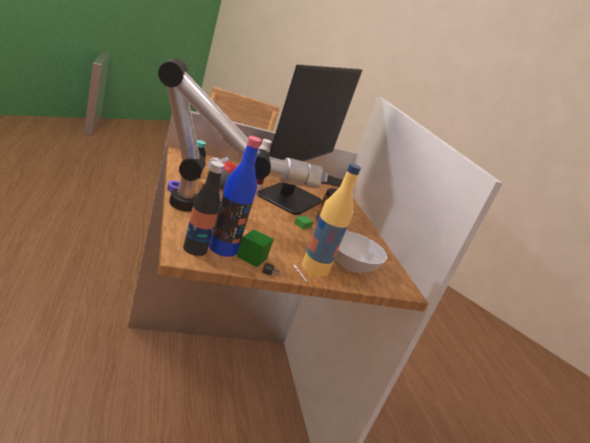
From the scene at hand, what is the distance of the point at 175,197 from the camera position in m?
1.31

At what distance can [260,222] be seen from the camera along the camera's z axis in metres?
1.41

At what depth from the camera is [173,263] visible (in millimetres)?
1089

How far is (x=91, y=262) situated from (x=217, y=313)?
75.0 centimetres

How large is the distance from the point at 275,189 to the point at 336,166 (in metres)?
0.36

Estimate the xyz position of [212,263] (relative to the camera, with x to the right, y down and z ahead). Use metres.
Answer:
(-0.198, 0.100, 1.140)

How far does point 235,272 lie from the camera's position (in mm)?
1135

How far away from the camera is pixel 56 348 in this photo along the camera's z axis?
1.86 m

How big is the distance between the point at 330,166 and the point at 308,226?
1.631 feet

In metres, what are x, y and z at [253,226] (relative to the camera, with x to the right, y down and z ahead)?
(-0.119, 0.015, 1.378)

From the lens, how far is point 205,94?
1.20 metres

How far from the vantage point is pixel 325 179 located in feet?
4.12

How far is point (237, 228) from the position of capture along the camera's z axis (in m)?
1.16

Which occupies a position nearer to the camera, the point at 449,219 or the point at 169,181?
the point at 449,219

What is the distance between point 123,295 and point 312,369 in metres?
0.96

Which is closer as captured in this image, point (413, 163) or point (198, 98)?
point (198, 98)

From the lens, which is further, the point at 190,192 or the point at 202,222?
the point at 190,192
